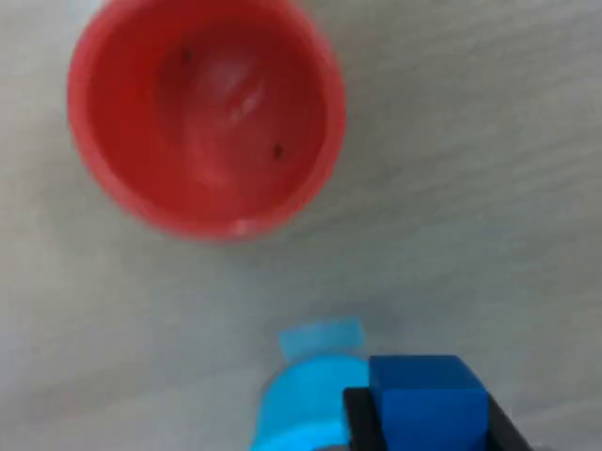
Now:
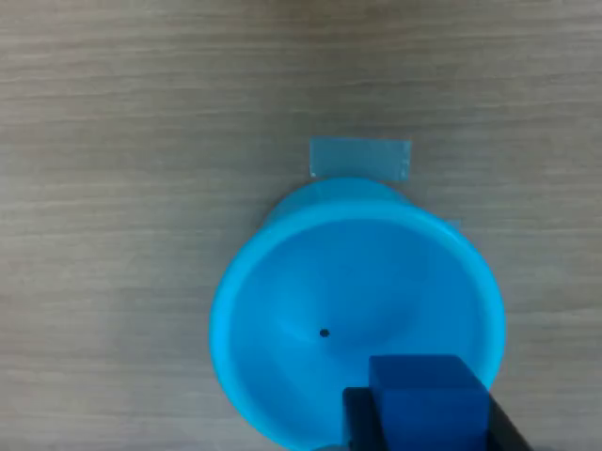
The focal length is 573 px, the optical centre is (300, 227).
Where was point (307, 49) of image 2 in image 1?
[253, 276]
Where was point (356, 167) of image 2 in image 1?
[321, 350]
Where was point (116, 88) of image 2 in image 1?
[117, 343]
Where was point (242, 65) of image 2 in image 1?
[207, 300]
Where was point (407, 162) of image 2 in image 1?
[361, 335]
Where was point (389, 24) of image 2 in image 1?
[311, 242]
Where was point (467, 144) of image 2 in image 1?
[404, 310]
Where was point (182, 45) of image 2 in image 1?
[158, 299]
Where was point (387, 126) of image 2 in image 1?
[335, 314]
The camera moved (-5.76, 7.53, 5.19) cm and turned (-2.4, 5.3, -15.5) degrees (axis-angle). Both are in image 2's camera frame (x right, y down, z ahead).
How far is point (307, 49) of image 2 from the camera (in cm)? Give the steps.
Same point in image 1: (253, 276)
Lens distortion: small
Corrected for the turn = (253, 276) rotated by (2.4, -5.3, 15.5) degrees = (192, 231)
Shift in y = 231 - 49 = 182 px
Pixels from centre = 231 - 227 = 4 px
Depth = (focal length · move down - pixels from centre · move ahead) / shift = (573 · 7.53 - 4 · 5.19) / 182 = (4314.69 - 20.76) / 182 = 4293.93 / 182 = 23.6 cm
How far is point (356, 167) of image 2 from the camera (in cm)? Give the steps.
Same point in image 1: (321, 350)
Lens distortion: small
Corrected for the turn = (321, 350) rotated by (2.4, -5.3, 15.5) degrees = (238, 320)
Shift in y = 320 - 167 = 153 px
Pixels from centre = 320 - 227 = 93 px
Depth = (focal length · move down - pixels from centre · move ahead) / shift = (573 · 7.53 - 93 · 5.19) / 153 = (4314.69 - 482.67) / 153 = 3832.02 / 153 = 25.0 cm
